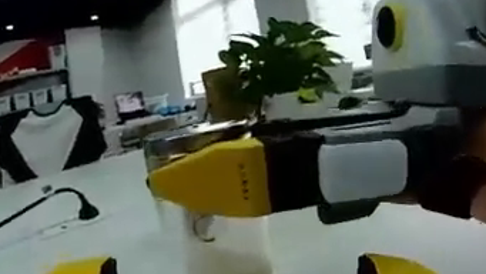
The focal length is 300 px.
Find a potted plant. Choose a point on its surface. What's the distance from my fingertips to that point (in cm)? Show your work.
Where the fingertips would meet: at (234, 244), depth ≈ 12.4 cm
Potted plant: at (280, 66), depth ≈ 87.7 cm
Ahead = object depth - fingertip depth = 87.7 - 12.4 = 75.3 cm
Right of the fingertips ≈ 12.1 cm
Down from the fingertips ≈ -23.5 cm
Straight-line distance = sqrt(ahead^2 + right^2 + down^2) = sqrt(75.3^2 + 12.1^2 + (-23.5)^2) = 79.8 cm
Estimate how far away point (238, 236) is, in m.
0.128
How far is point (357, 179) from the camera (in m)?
0.095
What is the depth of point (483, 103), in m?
0.104
